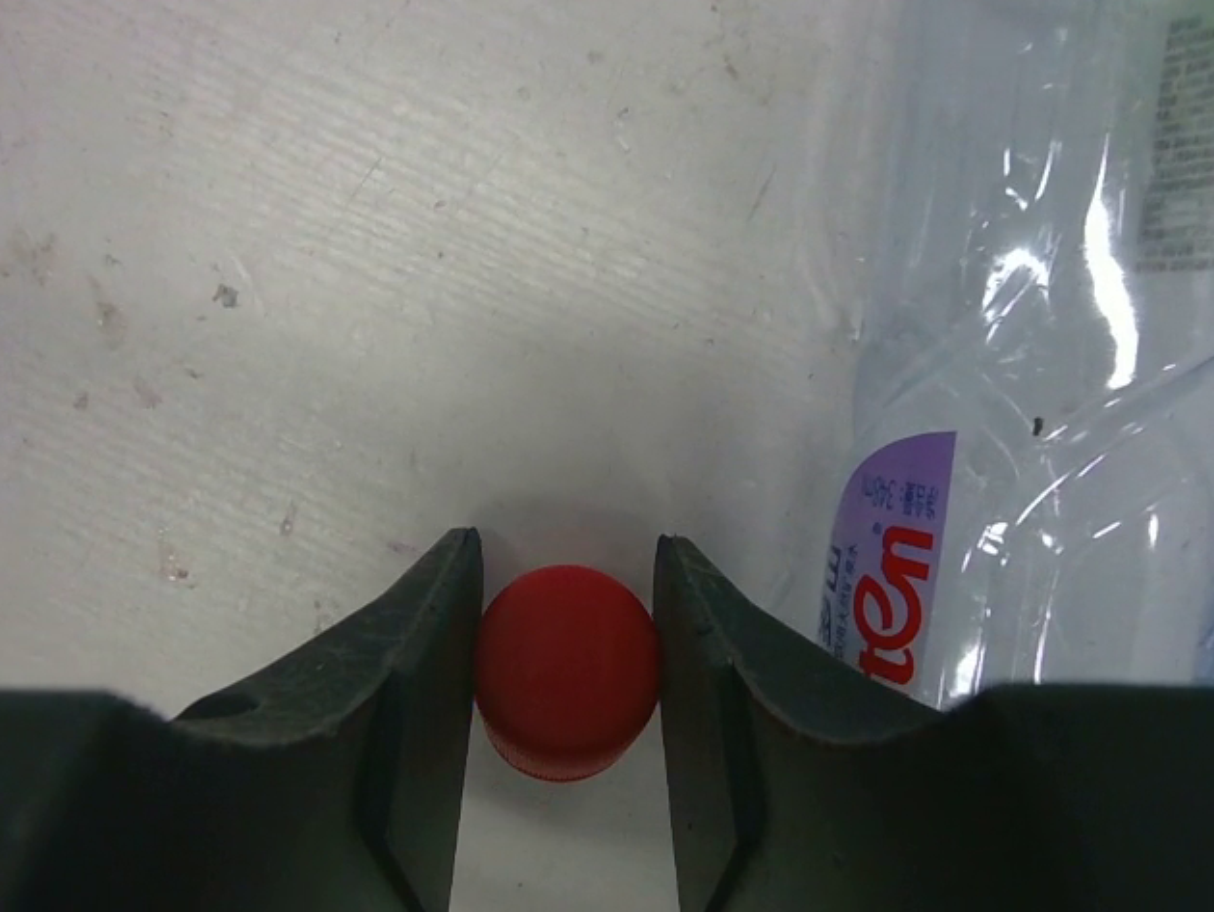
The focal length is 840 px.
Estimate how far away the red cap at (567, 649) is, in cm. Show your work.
Real size ≈ 3.3 cm
Edge pixels: (567, 565), (567, 781)
Apparent size = 781 − 565 = 216 px
Distance = focal length × real size / apparent size = 840 × 3.3 / 216 = 12.8 cm
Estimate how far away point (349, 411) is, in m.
0.15
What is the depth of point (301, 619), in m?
0.15
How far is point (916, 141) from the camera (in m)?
0.15
